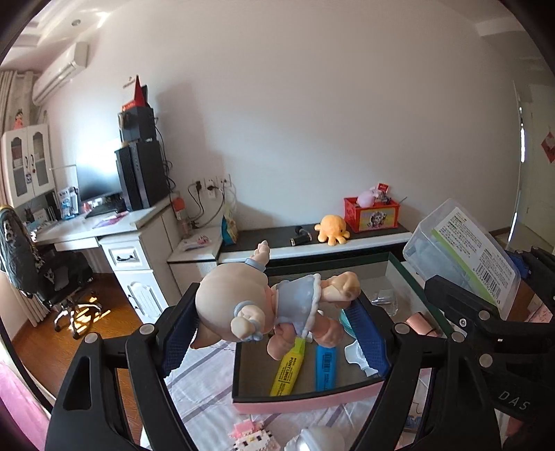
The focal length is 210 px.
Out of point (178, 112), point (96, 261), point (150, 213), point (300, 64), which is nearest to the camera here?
point (150, 213)

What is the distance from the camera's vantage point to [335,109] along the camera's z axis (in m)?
1.153

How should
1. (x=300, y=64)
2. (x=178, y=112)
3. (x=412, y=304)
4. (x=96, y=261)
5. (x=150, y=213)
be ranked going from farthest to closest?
(x=96, y=261) > (x=178, y=112) > (x=300, y=64) > (x=150, y=213) > (x=412, y=304)

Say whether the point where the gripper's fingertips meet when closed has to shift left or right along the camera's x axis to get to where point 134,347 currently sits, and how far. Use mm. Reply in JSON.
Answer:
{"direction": "left", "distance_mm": 49}

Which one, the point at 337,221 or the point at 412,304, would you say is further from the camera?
the point at 337,221

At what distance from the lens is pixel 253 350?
10.19 inches

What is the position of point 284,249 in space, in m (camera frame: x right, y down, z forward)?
(0.064, 0.111, 1.135)

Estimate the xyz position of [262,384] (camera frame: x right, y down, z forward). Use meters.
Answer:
(-0.013, 0.194, 0.214)

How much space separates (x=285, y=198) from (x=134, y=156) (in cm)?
94.4

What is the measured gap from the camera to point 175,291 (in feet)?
3.670

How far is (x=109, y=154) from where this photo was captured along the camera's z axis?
1039 millimetres

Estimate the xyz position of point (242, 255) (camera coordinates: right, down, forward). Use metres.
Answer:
(-0.160, 0.144, 1.135)

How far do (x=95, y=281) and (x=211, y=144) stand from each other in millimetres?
1822

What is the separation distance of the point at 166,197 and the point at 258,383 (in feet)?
4.018

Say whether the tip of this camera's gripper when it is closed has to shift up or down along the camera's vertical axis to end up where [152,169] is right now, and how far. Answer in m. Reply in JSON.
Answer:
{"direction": "up", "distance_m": 0.365}

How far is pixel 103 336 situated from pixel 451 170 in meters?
2.993

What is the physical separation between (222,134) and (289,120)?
1.381ft

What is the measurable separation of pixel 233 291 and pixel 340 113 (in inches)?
54.46

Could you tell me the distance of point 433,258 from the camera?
98mm

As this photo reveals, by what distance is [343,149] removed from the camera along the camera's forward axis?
1250 mm

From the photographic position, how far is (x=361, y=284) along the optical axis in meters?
0.371

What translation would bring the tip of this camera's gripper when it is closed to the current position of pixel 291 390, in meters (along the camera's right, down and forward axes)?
(0.023, 0.156, 0.069)

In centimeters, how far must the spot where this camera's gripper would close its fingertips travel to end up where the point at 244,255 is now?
101.2

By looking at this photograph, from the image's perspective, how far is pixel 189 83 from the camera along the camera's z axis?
1052 mm

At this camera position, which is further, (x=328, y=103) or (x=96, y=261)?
(x=96, y=261)

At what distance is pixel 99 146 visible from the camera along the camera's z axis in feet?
3.763

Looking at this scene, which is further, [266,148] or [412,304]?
[266,148]
